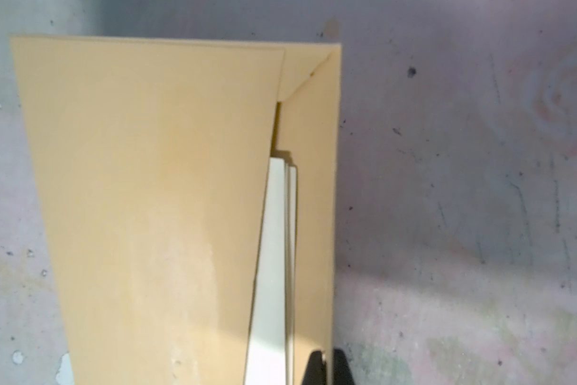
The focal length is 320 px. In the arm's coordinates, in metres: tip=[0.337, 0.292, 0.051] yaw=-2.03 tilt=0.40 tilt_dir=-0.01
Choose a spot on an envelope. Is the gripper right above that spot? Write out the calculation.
Envelope: at (159, 123)
Going straight down, the gripper lands at: (336, 306)
Offset right in the image ≈ -0.066 m
Offset up in the image ≈ 0.069 m
Image right, in the arm's axes = (cos(yaw), sin(yaw)) = (cos(-2.03), sin(-2.03)) = (-0.443, -0.896)
Image up, in the arm's axes = (-sin(yaw), cos(yaw)) = (0.896, -0.443)
Move = offset right × image right + offset up × image up = -0.066 × (-0.443, -0.896) + 0.069 × (0.896, -0.443) = (0.091, 0.029) m
Target = tip + move = (0.337, 0.292) + (0.091, 0.029) = (0.428, 0.321) m
Length of the move = √(0.091² + 0.029²) = 0.096 m
Lined up (within 0.02 m)? 0.096 ≥ 0.02, so no
